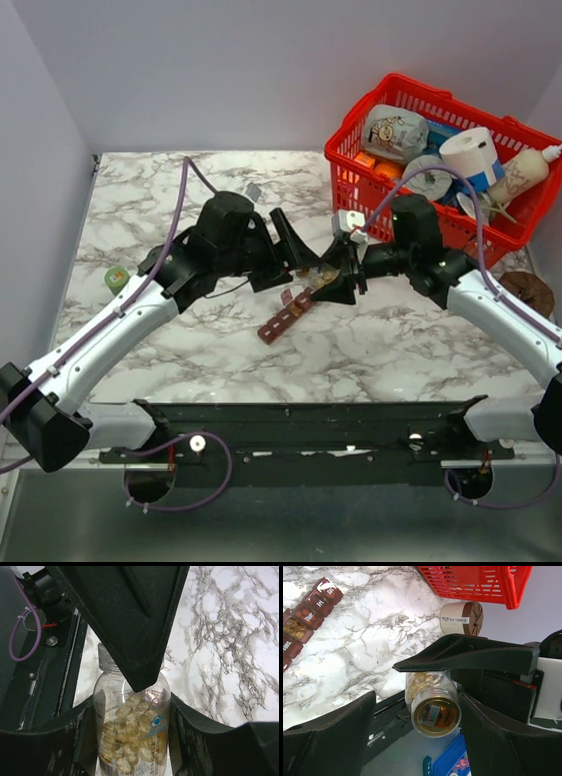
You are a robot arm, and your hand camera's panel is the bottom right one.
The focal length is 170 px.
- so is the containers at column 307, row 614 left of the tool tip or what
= yep
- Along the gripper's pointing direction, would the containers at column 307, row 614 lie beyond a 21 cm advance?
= nope
